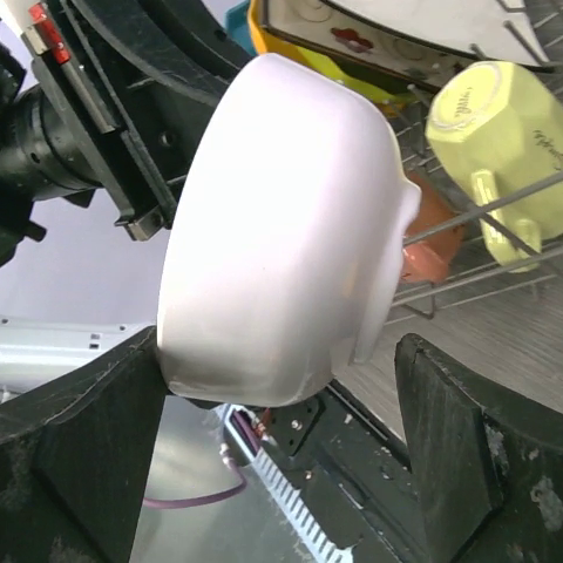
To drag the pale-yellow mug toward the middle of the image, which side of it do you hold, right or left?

Left

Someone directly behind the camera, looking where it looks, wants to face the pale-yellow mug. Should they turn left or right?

Right

